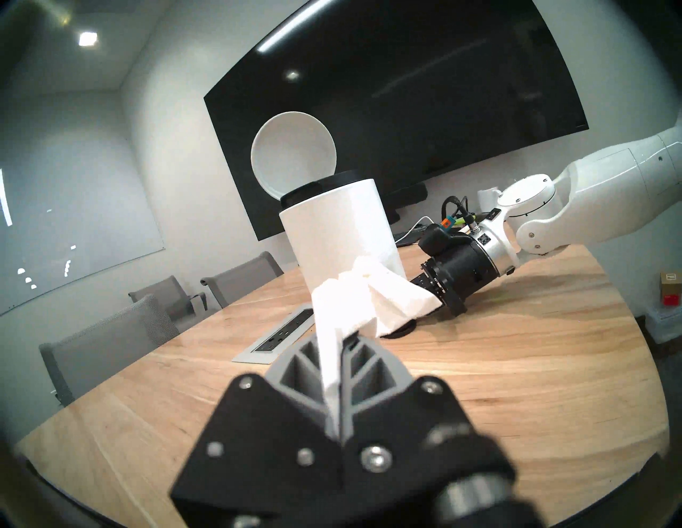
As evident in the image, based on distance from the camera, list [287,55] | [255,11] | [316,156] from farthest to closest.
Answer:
[255,11] → [287,55] → [316,156]

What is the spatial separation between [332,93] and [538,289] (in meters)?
1.10

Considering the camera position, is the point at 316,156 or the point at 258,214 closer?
the point at 316,156

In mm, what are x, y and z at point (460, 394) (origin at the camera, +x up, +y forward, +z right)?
(-127, 234, 116)

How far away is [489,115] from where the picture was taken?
82.4cm

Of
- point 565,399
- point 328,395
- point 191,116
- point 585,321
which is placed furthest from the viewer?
point 191,116

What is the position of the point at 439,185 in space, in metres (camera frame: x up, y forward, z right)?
(0.335, 1.101, 0.435)

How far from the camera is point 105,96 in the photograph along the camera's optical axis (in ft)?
6.72

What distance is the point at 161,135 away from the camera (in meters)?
1.96

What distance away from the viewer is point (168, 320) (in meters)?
0.89

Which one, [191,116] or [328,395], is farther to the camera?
[191,116]

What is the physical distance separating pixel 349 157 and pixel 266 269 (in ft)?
2.38

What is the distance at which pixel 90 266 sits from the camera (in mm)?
1862

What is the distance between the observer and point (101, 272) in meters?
1.93

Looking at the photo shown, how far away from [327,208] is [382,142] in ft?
2.70

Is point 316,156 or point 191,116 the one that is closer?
point 316,156

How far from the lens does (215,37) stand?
1.40m

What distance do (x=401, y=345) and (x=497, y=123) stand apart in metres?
0.89

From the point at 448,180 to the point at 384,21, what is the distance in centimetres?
68.6

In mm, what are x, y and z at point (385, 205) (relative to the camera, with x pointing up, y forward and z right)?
(246, 1122, 201)

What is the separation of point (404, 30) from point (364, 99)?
30.2cm

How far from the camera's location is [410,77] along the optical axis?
89.8cm

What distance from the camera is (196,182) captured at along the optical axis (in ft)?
6.26
